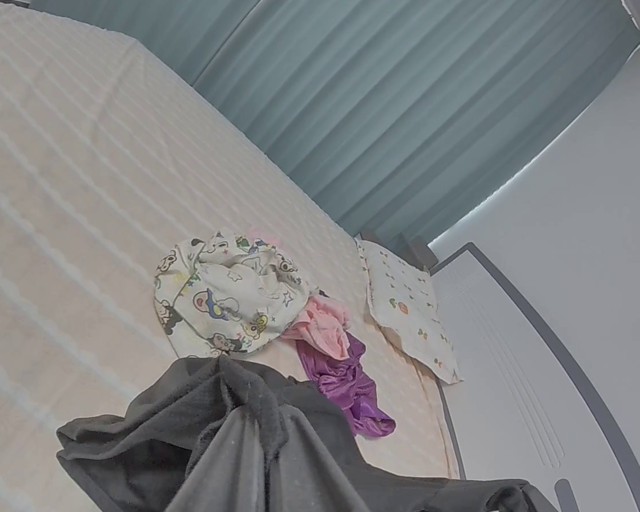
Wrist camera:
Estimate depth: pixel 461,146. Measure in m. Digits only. 1.622
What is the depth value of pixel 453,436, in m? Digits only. 0.831
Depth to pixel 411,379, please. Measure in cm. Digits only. 91.8
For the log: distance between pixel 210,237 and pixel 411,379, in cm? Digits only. 76.7
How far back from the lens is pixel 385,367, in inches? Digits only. 32.0
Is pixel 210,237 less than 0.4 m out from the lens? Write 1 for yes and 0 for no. 0
